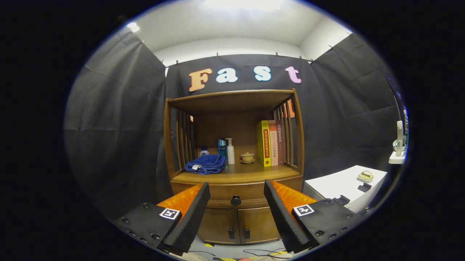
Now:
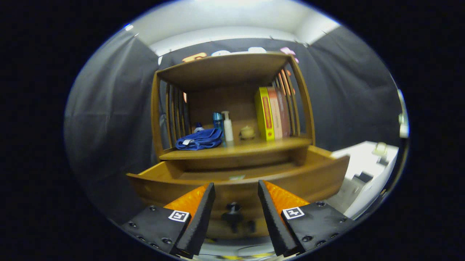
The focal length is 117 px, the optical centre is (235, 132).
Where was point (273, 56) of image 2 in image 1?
[276, 93]
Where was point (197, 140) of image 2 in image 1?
[204, 166]
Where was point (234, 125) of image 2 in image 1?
[236, 150]
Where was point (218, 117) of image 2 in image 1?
[222, 143]
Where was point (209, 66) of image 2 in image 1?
[216, 99]
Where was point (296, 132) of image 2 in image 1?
[290, 161]
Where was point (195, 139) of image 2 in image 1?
[203, 165]
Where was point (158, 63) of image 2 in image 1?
[164, 75]
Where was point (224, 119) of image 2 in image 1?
[227, 145]
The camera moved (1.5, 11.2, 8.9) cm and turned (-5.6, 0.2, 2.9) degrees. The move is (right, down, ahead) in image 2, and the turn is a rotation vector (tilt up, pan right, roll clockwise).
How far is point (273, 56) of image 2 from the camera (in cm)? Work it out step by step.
In image 1: (276, 93)
Lens distortion: too large to triangulate
Depth by eye ≈ 38.1 cm
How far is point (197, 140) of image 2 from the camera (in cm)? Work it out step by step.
In image 1: (204, 166)
Lens distortion: too large to triangulate
Depth by eye ≈ 48.8 cm
